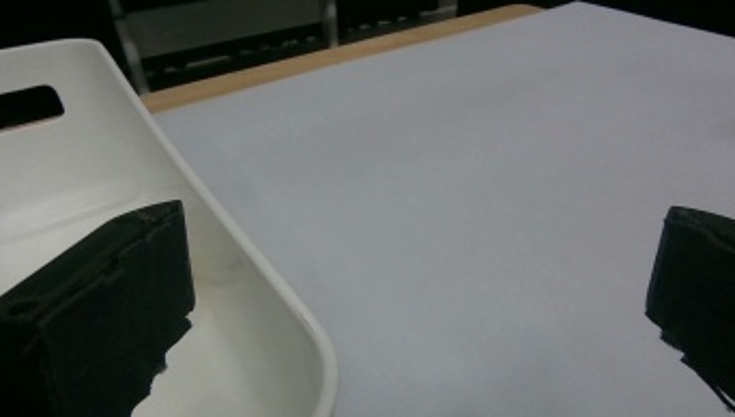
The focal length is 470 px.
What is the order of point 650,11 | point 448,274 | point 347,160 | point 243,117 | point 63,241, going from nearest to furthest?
point 448,274 → point 63,241 → point 347,160 → point 243,117 → point 650,11

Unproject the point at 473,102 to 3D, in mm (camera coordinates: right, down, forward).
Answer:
(93, -93, 404)

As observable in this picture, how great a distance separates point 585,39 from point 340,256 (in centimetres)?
44.4

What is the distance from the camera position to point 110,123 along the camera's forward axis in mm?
280

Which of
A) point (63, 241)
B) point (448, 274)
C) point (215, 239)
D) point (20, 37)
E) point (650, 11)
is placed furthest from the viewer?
point (20, 37)

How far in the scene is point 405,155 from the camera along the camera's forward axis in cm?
33.5

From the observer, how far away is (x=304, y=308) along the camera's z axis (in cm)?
10.6

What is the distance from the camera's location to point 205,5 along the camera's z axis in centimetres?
171.1

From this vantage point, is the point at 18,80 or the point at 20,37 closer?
the point at 18,80

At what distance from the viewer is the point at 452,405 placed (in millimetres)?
184

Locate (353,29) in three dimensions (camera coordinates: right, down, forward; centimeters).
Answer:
(-7.4, -97.1, 251.4)

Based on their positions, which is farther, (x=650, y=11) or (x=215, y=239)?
(x=650, y=11)

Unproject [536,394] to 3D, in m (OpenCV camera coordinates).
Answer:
(0.068, 0.075, 0.187)

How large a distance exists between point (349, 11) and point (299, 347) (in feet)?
8.382

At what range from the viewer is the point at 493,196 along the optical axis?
0.294 metres

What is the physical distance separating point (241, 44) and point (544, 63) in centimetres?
164.4

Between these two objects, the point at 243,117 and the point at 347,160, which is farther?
the point at 243,117

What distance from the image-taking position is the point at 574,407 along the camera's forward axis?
0.183 meters

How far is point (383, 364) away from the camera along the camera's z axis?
200 millimetres

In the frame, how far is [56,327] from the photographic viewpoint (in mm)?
56

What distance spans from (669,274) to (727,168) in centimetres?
31.2

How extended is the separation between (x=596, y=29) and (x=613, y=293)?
0.452 meters
